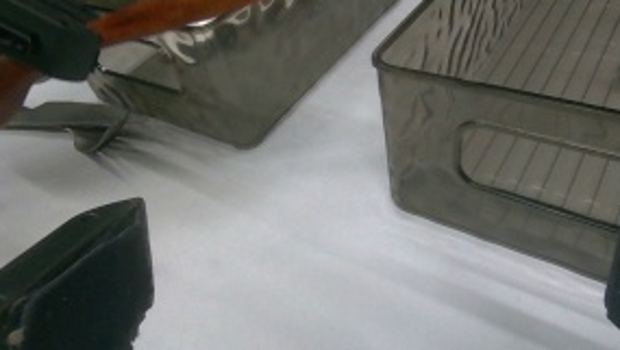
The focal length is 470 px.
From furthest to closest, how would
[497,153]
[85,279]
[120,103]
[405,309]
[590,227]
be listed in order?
[120,103] > [497,153] > [405,309] > [590,227] > [85,279]

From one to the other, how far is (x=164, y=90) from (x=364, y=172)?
0.124 m

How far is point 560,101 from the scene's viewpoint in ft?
0.439

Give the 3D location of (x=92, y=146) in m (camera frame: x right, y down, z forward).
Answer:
(-0.133, -0.017, 0.296)

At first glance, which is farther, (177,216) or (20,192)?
(20,192)

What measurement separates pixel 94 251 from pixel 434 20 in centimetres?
17.2

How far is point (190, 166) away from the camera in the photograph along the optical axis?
10.58 inches

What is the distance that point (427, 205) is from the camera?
0.660 feet

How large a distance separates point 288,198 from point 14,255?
0.471ft

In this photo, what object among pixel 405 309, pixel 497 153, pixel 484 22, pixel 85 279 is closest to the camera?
pixel 85 279

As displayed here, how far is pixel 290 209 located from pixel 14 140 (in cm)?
21.4

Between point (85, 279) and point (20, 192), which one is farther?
point (20, 192)

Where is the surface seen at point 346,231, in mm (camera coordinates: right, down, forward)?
(17, 26, 214)

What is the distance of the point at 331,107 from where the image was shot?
11.12 inches

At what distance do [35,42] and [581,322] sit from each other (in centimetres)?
22.3

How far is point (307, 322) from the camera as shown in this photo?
0.186 meters

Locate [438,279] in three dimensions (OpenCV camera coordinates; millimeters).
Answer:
(52, 42, 187)

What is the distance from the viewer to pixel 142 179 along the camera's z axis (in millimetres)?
269

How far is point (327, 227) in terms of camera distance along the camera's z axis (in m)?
0.219

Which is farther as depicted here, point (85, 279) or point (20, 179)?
point (20, 179)

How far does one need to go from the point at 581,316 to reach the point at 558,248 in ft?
0.082

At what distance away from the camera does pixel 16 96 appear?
0.210 m

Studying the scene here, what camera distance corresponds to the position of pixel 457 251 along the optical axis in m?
0.194
